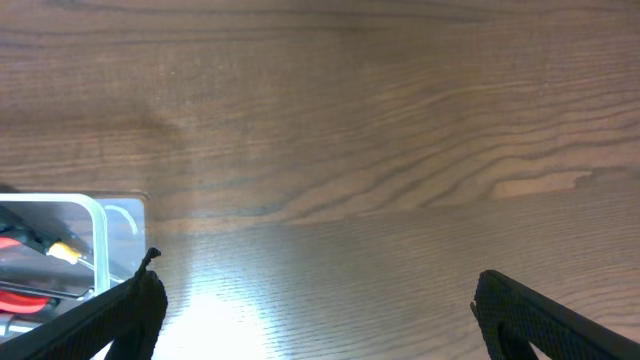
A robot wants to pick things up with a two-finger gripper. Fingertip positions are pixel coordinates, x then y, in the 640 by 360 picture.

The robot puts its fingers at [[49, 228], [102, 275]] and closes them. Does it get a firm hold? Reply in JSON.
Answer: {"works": false, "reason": "blocked"}

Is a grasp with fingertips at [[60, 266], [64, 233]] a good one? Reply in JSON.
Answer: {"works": true}

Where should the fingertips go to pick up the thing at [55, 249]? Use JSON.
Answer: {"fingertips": [[57, 276], [73, 223]]}

